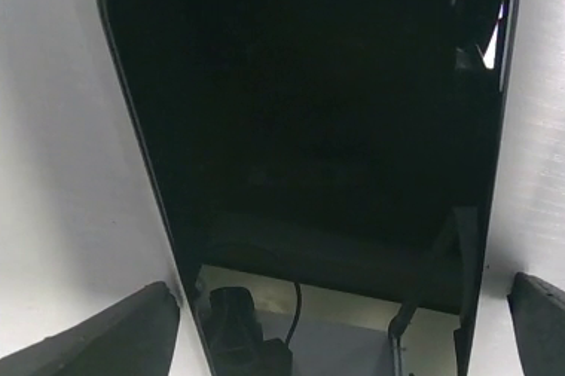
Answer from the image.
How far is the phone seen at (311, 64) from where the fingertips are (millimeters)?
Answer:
64 mm from the fingertips.
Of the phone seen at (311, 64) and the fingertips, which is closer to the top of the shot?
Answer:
The phone seen at (311, 64) is closer to the top edge than the fingertips.
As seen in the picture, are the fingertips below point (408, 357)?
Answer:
No.
